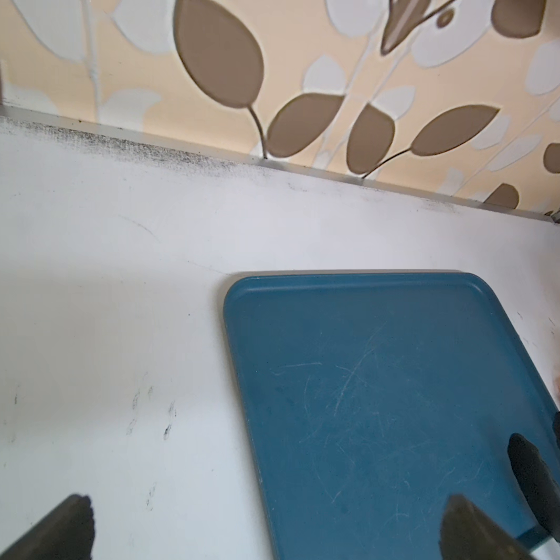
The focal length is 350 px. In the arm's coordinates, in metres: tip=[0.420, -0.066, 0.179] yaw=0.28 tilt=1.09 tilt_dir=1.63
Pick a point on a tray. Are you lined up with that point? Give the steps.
Tray: pixel (365, 380)
Where the gripper would land if it went straight down: (167, 538)
Gap right in the image ~ 0.159 m
Gap up in the image ~ 0.119 m
Image right, in the arm's axes = (cos(yaw), sin(yaw)) = (cos(0.28), sin(0.28)) = (0.961, 0.276)
Image up, in the arm's axes = (-sin(yaw), cos(yaw)) = (-0.276, 0.961)
Move = gap right * image right + gap up * image up = 0.159 * (0.961, 0.276) + 0.119 * (-0.276, 0.961) = (0.120, 0.158) m
New position = tip + move = (0.420, -0.066) + (0.120, 0.158) = (0.540, 0.092) m
Distance to move = sqrt(0.120**2 + 0.158**2) = 0.198 m
Lined up (within 0.02 m)? 0.198 >= 0.02, so no
